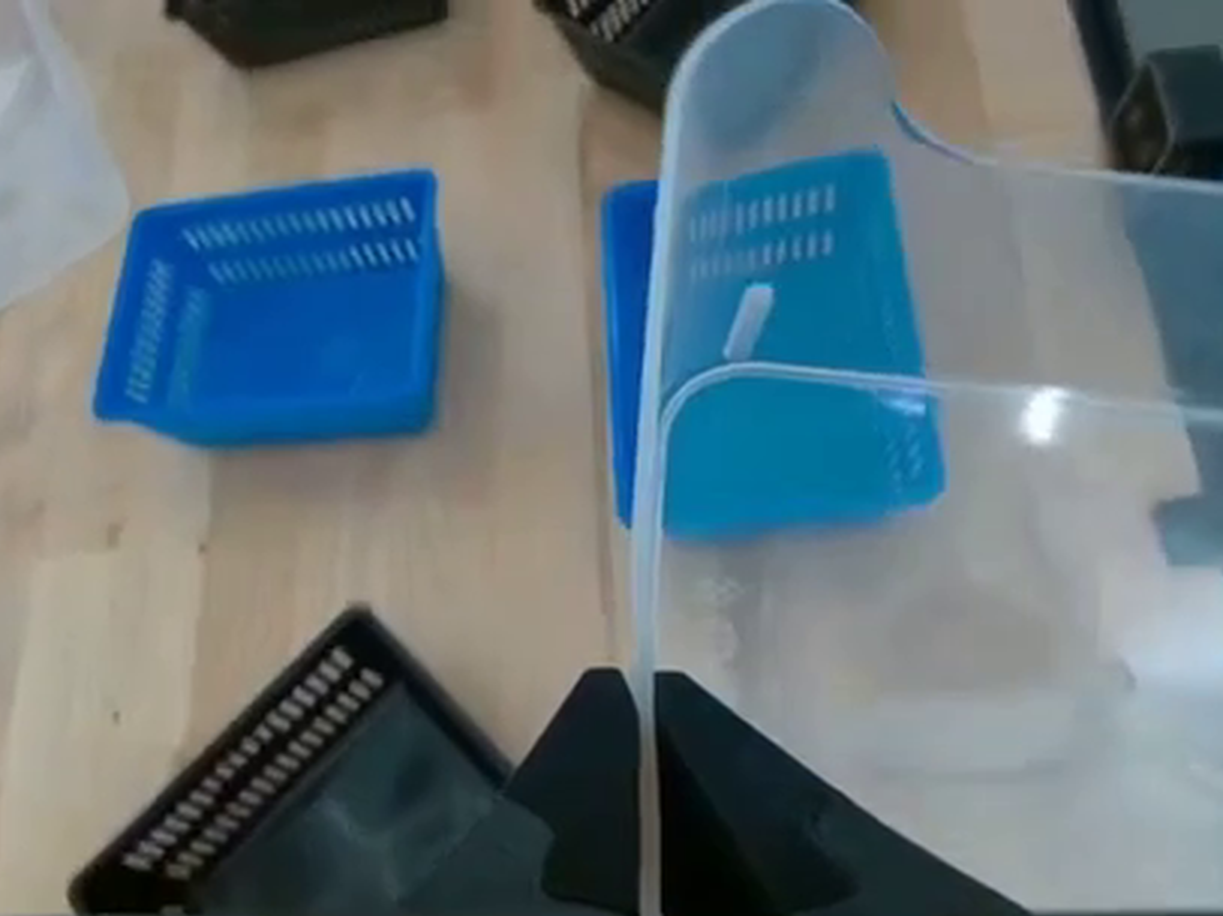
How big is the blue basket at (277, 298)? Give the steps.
Actual size: about 15.6 cm
Edge pixels: (109, 323), (439, 300)
Apparent size = sqrt((439 - 109)^2 + (323 - 300)^2) = 331 px
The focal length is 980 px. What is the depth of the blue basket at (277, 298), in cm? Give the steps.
Distance from the camera = focal length * actual size / apparent size = 980 * 15.6 / 331 = 46.2 cm
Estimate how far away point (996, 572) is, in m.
0.205
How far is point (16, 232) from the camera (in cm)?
55.1
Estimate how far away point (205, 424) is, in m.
0.436
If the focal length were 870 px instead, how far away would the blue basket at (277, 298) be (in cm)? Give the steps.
Distance from the camera = focal length * actual size / apparent size = 870 * 15.6 / 331 = 41.0 cm
